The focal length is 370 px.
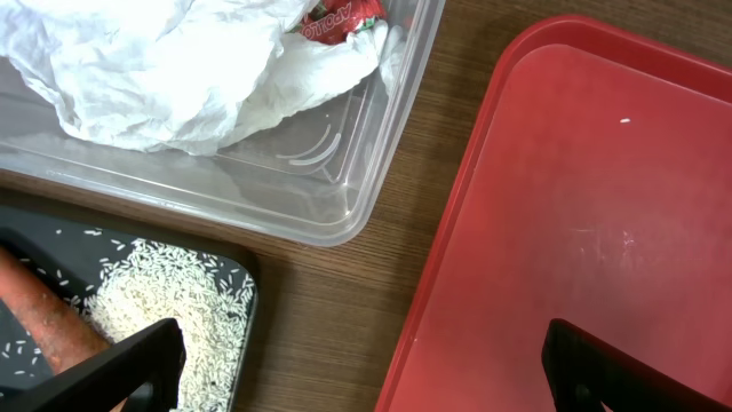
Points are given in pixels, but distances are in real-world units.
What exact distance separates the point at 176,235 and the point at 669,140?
1.157 feet

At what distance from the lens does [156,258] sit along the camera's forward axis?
257 millimetres

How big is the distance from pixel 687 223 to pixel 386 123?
264mm

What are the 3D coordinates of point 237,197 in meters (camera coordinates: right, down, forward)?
(-0.083, -0.006, 0.237)

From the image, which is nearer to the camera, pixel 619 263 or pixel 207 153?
pixel 207 153

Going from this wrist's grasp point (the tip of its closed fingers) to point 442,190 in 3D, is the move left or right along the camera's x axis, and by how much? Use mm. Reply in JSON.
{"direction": "right", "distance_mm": 54}

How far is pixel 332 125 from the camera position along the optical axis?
24.3 cm

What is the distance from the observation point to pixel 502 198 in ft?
0.860

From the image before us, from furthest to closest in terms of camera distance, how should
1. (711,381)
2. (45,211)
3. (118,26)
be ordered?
(711,381) > (45,211) > (118,26)

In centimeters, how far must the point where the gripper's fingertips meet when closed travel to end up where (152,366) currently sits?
4.8

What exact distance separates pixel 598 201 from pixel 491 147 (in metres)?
0.092

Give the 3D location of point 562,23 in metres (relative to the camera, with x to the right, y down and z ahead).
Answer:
(0.121, -0.114, 0.228)

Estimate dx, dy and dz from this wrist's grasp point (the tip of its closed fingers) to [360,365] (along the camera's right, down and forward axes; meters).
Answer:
(-0.004, 0.089, 0.192)

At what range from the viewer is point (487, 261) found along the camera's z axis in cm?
27.2

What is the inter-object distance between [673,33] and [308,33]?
243mm

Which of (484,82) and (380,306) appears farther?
(380,306)

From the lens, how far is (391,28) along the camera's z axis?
22.9 cm

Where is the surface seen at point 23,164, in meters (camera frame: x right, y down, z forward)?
(-0.188, -0.023, 0.201)

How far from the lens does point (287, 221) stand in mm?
160

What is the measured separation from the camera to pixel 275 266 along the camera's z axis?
26.7 centimetres

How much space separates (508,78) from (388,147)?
137mm

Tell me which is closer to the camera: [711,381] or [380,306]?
[380,306]

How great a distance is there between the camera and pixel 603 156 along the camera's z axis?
10.22 inches

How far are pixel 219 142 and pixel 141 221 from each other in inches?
3.89

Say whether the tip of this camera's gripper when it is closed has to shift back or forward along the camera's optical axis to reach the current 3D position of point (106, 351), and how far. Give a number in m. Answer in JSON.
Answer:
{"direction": "back", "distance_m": 0.022}

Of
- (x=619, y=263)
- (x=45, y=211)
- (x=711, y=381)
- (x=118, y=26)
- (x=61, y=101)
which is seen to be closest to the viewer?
(x=61, y=101)

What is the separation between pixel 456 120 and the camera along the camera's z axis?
0.829 ft
